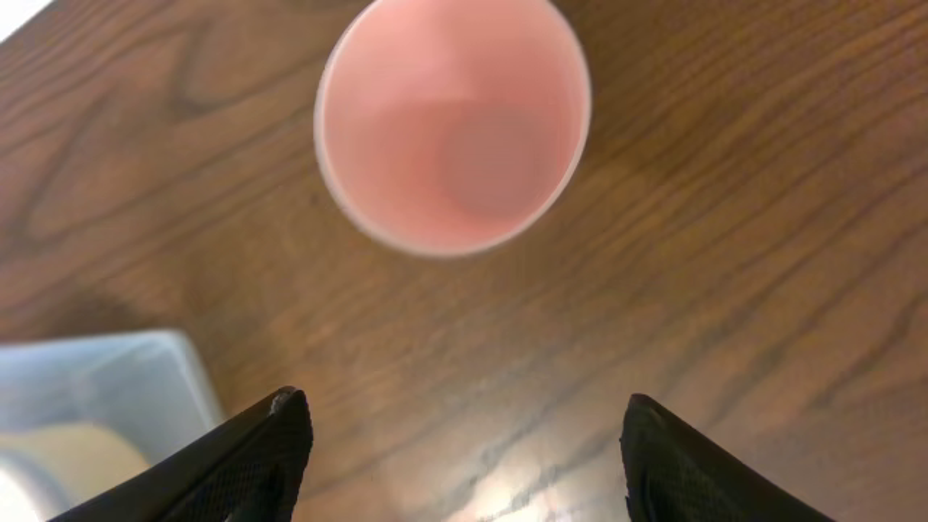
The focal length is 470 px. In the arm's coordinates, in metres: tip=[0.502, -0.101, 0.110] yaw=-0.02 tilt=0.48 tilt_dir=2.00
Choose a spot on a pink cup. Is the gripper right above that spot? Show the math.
Pink cup: at (487, 147)
Going straight down, the gripper lands at: (518, 337)
Offset right in the picture ~ -0.013 m
Offset up in the picture ~ 0.083 m
Picture right, in the arm's axes = (cos(yaw), sin(yaw)) = (cos(-0.02), sin(-0.02)) = (1.000, -0.020)
Picture up, in the arm's axes = (-sin(yaw), cos(yaw)) = (0.020, 1.000)
Move = offset right * picture right + offset up * picture up = -0.013 * (1.000, -0.020) + 0.083 * (0.020, 1.000) = (-0.011, 0.083) m
Target = tip + move = (0.502, -0.101) + (-0.011, 0.083) = (0.491, -0.018) m
Length of the move = sqrt((-0.011)**2 + 0.083**2) = 0.084 m
Lined up (within 0.02 m)? 0.084 >= 0.02, so no
